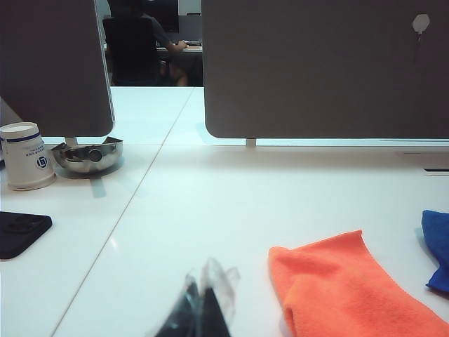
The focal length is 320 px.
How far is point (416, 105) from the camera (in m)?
0.670
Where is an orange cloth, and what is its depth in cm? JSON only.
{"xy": [335, 293], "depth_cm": 30.7}
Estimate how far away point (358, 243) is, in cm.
37.3
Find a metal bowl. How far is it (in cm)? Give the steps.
Location: (80, 158)
Edges: (86, 144), (90, 173)
Size in pixels = sqrt((90 - 86)**2 + (173 - 144)**2) = 29 px
Actual size ~ 5.1 cm
Depth = focal length * actual size / size in pixels = 320 * 5.1 / 29 = 56.3 cm
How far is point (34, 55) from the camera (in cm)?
62.2
